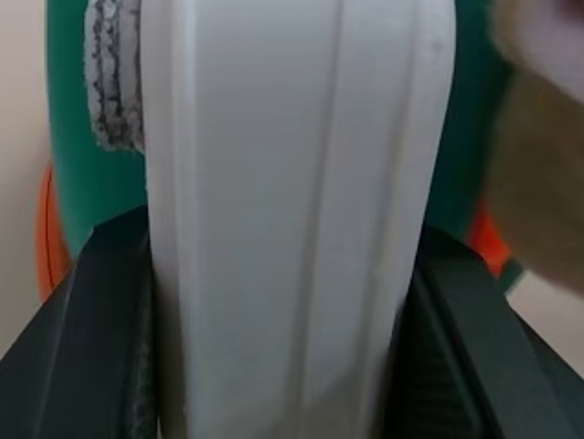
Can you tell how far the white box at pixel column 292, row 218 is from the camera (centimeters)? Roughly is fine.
The range from the camera to the white box at pixel column 292, row 218 is 7cm.
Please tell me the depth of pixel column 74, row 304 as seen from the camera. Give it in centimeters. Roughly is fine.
From where the picture was taken, pixel column 74, row 304 is about 7cm away.
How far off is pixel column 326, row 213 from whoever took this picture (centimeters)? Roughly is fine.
The camera is separated from pixel column 326, row 213 by 7cm.
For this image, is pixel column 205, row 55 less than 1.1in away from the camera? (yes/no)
No.
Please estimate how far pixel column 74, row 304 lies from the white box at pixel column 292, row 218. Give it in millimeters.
The direct distance between pixel column 74, row 304 and the white box at pixel column 292, row 218 works out to 22mm.
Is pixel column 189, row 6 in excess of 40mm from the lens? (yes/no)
Yes.
